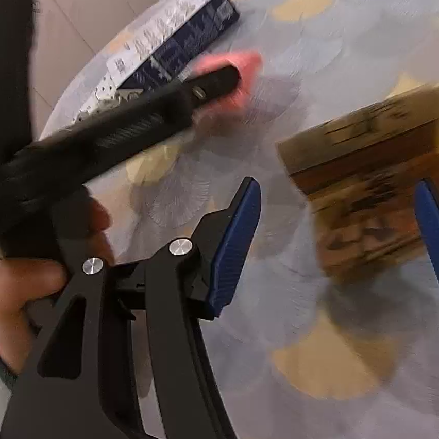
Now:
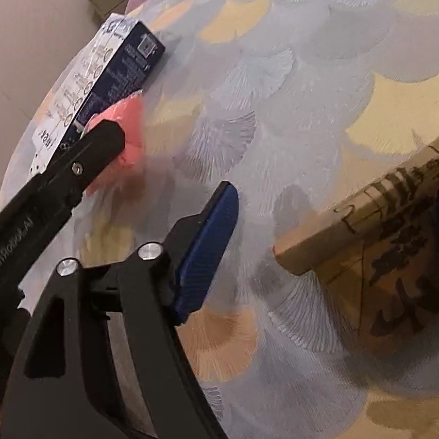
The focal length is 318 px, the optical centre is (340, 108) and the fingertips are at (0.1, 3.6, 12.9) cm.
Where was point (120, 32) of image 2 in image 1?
out of view
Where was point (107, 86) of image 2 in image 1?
[185, 36]
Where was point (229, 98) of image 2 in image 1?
[284, 66]
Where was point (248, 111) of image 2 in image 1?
[297, 79]
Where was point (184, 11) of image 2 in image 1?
out of view
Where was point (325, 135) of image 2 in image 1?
[349, 109]
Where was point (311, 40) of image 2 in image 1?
[360, 35]
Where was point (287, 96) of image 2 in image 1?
[330, 74]
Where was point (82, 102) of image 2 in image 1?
[160, 43]
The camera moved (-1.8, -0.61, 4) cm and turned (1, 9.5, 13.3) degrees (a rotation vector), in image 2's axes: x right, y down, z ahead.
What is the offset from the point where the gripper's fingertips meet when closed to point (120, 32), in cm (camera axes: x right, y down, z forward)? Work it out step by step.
Same point in image 1: out of view, so can't triangulate
Estimated depth ~ 18.8 cm
Right of the camera ~ -16.1 cm
Down from the camera ~ -5.6 cm
From the fingertips = (right, down, depth) - fingertips = (-16.1, -5.6, 18.8) - (0.1, 3.6, 12.9) = (-16.2, -9.2, 5.9) cm
If I closed now, would that point be between the fingertips? no
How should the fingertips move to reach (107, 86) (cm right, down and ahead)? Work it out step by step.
Same point in image 1: (185, 36)
Lens distortion: too large to triangulate
Estimated depth ~ 17.9 cm
Right of the camera ~ -16.3 cm
Down from the camera ~ -1.5 cm
From the fingertips = (right, down, depth) - fingertips = (-16.3, -1.5, 17.9) - (0.1, 3.6, 12.9) = (-16.4, -5.1, 5.0) cm
If I closed now, would that point be between the fingertips? no
